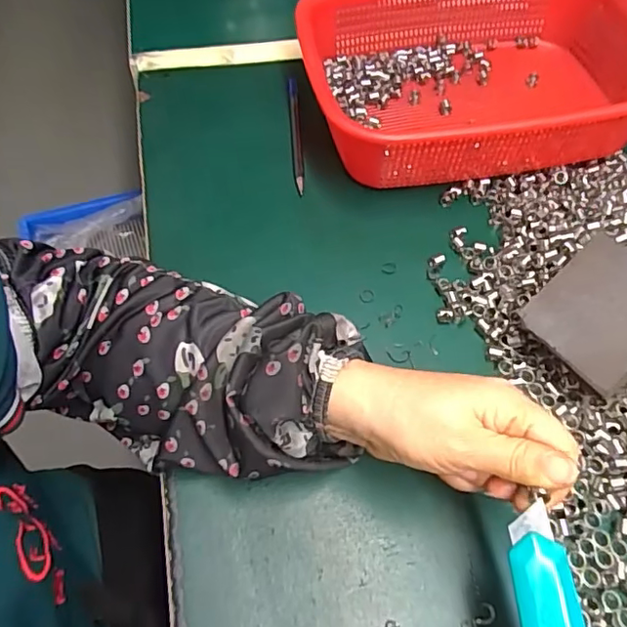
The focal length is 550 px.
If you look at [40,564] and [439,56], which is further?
[439,56]

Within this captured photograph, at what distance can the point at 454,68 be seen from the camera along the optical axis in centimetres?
50.7

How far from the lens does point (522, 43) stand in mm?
536

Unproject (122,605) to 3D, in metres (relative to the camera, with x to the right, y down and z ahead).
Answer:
(-0.138, 0.211, 0.408)

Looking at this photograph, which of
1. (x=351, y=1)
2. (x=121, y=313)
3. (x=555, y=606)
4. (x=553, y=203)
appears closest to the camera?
(x=555, y=606)

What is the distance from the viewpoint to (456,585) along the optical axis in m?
0.294

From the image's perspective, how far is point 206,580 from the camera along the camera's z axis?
0.291m

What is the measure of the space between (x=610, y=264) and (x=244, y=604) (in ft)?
0.942

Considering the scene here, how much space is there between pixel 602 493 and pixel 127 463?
16.91 inches

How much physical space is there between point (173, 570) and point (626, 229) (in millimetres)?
364

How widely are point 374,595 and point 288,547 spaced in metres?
0.051

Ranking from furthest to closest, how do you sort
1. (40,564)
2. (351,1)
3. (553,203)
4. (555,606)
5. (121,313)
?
(351,1), (553,203), (121,313), (40,564), (555,606)

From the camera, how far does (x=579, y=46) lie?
51.5 centimetres

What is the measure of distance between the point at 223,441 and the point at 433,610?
140 mm

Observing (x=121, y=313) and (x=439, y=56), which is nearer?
(x=121, y=313)

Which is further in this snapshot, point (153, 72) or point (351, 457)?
point (153, 72)

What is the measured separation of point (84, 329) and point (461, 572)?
0.242 m

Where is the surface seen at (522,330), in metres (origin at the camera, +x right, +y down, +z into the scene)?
(0.140, 0.011, 0.363)

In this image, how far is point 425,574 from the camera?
0.296m

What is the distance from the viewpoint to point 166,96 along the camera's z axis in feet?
1.655

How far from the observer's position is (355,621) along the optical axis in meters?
0.283

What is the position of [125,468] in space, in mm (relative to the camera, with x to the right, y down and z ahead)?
(-185, 153, 554)

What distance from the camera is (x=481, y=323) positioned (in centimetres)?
37.0
